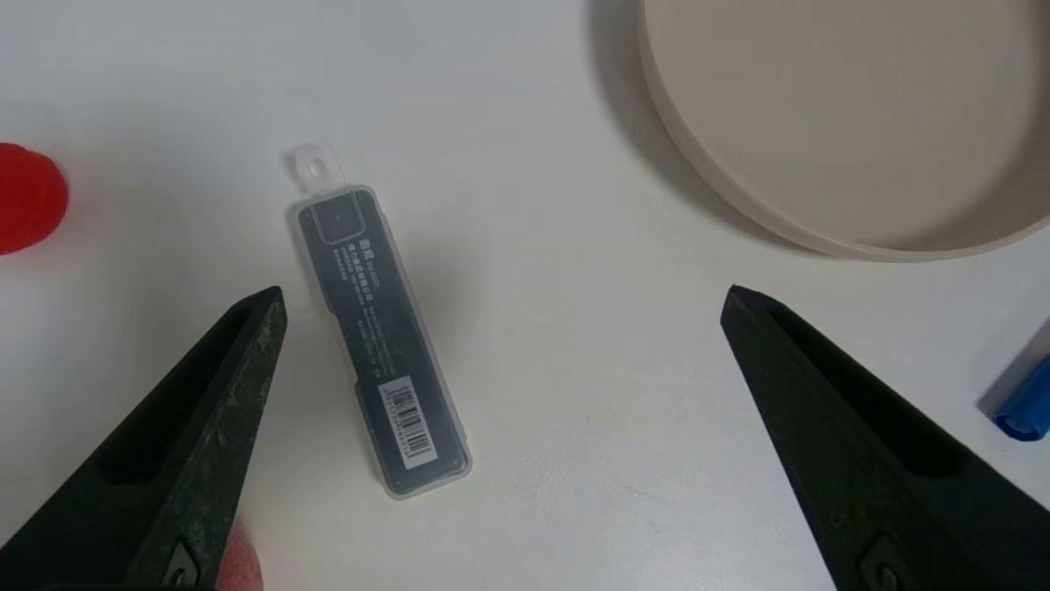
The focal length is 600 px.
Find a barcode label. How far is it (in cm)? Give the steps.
Location: (400, 398)
Edges: (393, 380), (422, 464)
Size in the image = sqrt((422 - 393)^2 + (464 - 380)^2) = 89 px
Actual size: about 3.5 cm
Distance from the camera = focal length * actual size / size in the image = 600 * 3.5 / 89 = 23.6 cm
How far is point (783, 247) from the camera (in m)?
0.27
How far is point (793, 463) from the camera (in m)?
0.10
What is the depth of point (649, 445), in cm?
25.6
